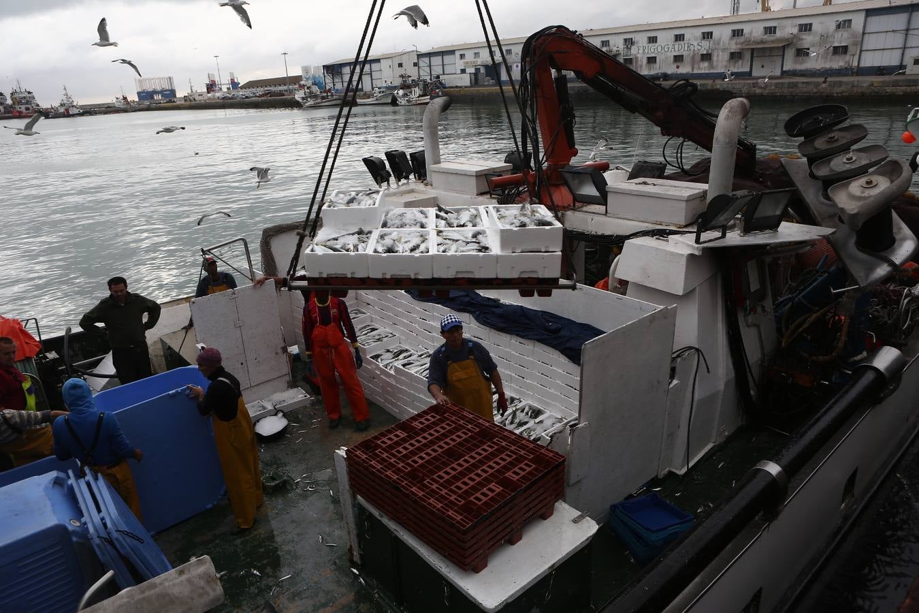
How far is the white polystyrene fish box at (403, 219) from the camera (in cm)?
414.5
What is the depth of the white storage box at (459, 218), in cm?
416.8
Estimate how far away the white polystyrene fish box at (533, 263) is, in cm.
343.6
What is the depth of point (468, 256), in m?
3.422
